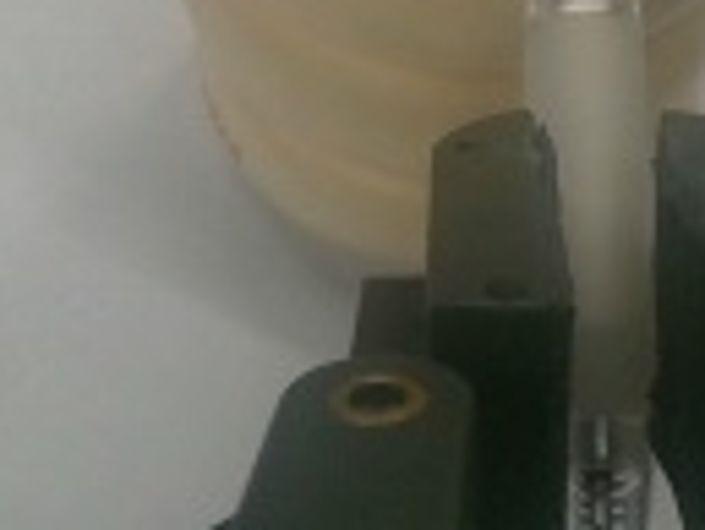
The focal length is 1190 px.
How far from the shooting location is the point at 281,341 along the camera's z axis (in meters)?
0.237

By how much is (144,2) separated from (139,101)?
2.7cm

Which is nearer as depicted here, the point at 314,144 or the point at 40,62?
the point at 314,144

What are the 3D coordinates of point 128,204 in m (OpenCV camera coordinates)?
(-0.045, -0.013, 0.252)

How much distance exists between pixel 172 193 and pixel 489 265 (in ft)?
0.569

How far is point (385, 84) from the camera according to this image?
7.15 inches

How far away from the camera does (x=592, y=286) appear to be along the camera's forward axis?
97 millimetres

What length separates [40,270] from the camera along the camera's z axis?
245 millimetres

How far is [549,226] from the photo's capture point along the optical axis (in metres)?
0.090

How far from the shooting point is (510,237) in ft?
0.293

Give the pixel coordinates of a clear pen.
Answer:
[582, 8]

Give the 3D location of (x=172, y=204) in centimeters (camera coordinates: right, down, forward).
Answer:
(-3.6, -1.3, 25.1)

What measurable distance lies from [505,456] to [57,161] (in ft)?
0.629

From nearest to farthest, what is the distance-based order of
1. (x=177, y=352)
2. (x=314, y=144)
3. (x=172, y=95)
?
(x=314, y=144)
(x=177, y=352)
(x=172, y=95)

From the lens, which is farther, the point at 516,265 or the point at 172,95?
the point at 172,95

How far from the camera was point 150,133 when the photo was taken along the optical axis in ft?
0.851

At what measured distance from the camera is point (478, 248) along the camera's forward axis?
88mm
